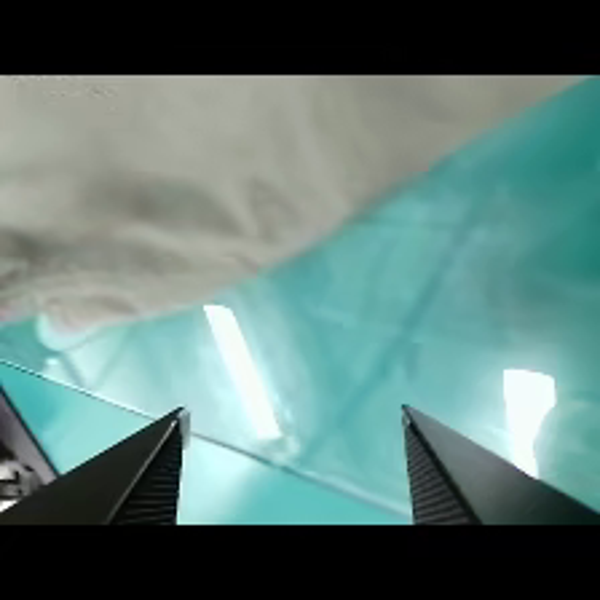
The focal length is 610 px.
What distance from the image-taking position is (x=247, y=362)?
0.29 m

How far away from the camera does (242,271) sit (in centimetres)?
25.3

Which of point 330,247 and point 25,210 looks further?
point 25,210

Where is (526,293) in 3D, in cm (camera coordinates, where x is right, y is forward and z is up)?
(7.8, 18.1, 1.2)

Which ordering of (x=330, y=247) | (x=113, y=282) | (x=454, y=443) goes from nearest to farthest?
(x=454, y=443), (x=330, y=247), (x=113, y=282)

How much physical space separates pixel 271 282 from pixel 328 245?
3.7cm

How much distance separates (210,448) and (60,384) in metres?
0.15

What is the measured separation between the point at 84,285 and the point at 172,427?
211 mm

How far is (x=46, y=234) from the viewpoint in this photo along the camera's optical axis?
33.0 cm

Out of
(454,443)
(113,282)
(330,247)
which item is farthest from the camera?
(113,282)

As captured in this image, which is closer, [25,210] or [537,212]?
[537,212]

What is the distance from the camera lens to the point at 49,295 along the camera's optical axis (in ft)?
1.23

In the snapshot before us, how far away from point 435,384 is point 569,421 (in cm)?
4.6

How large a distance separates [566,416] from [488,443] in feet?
0.12

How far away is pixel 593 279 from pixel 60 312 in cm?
30.4

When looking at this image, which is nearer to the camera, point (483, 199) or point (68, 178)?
point (483, 199)

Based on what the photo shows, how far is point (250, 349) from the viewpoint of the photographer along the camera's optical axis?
284mm

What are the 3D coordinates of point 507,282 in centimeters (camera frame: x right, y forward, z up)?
(7.3, 18.3, 1.5)

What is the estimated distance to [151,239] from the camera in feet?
0.91

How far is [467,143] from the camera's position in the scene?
0.16 m

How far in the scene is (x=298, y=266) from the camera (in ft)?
0.76

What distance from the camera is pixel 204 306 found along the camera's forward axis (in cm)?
28.4

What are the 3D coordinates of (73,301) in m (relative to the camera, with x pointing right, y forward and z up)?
(-0.110, 0.362, 0.019)
